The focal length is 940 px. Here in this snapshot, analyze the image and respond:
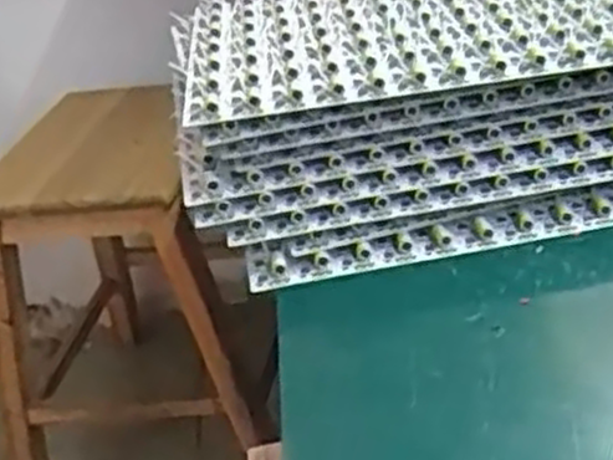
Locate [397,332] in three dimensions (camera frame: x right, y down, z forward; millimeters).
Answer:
(43, 48, 442)

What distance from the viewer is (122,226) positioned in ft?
3.807

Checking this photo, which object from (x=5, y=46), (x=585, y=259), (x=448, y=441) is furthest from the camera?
(x=5, y=46)

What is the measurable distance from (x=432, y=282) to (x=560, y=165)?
10.3 cm

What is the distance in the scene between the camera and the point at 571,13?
0.569m

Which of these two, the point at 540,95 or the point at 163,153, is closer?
the point at 540,95

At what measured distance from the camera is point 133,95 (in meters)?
1.345

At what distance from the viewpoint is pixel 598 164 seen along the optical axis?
0.510m

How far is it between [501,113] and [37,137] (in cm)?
84.8

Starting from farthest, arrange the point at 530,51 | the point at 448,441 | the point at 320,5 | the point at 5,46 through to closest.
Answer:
the point at 5,46, the point at 320,5, the point at 530,51, the point at 448,441

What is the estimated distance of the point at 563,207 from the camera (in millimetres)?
505

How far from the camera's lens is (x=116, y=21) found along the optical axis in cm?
147.3

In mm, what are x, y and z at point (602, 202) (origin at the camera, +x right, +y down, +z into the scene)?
(163, -15, 508)

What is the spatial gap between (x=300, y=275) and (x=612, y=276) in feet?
0.526

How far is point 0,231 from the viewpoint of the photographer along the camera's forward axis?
1.169 metres

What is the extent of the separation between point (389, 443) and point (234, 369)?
859 mm

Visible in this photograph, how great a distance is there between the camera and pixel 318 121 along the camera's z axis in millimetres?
515

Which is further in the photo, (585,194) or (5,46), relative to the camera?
(5,46)

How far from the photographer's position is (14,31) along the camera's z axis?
5.132 feet

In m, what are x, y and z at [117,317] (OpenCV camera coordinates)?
(-0.324, 0.152, 1.687)

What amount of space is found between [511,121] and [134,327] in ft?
4.180

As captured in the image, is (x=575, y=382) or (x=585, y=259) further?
(x=585, y=259)

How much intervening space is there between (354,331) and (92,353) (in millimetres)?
1399
